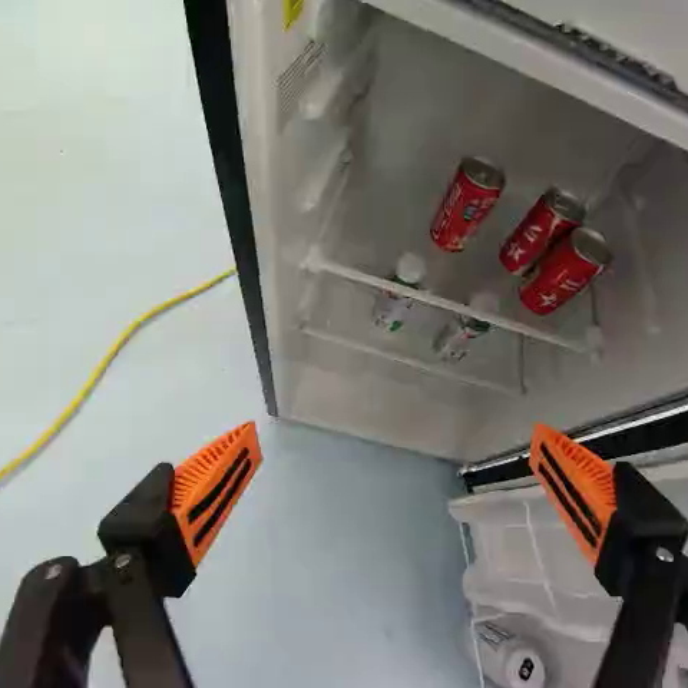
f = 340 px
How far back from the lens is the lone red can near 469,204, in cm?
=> 39.2 cm.
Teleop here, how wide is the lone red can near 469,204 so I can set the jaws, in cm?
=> 5.3 cm.
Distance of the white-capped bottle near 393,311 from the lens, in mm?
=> 543 mm.
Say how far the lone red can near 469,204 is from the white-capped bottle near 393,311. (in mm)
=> 203 mm.
